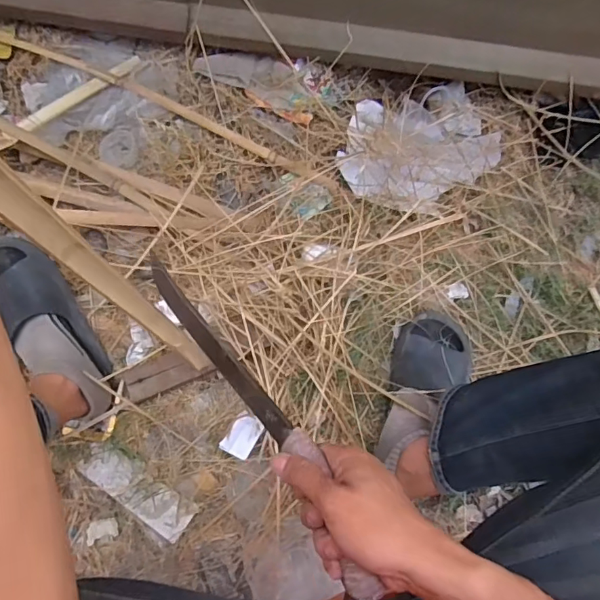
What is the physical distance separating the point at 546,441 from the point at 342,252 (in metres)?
0.412

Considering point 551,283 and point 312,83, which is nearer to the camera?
point 551,283

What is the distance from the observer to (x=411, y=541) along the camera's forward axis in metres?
0.324

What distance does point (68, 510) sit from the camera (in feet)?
2.405

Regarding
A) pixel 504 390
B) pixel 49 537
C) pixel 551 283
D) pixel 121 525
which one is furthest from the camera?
pixel 551 283

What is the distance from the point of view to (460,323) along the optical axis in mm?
793

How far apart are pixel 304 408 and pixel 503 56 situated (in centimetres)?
68.9

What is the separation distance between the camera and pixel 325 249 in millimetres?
833

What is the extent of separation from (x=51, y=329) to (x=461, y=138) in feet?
2.520

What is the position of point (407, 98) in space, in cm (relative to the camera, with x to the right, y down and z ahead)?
(18.9, -35.5, 88.4)

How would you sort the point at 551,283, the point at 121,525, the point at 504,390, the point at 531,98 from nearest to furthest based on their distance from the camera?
the point at 504,390, the point at 121,525, the point at 551,283, the point at 531,98

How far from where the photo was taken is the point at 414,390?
722 millimetres

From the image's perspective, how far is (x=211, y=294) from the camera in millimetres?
790

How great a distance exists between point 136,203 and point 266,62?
36.4 centimetres

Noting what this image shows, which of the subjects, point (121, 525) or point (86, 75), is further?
point (86, 75)

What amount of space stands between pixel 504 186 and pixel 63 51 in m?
0.851

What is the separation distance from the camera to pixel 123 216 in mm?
828

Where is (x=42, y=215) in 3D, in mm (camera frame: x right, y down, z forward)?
(-172, -56, 327)

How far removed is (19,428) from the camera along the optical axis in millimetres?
237

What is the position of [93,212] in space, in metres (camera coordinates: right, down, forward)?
(-0.346, -0.146, 0.823)

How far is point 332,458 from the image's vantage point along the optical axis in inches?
15.51

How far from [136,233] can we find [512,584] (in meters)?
0.736

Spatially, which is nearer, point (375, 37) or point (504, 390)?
point (504, 390)
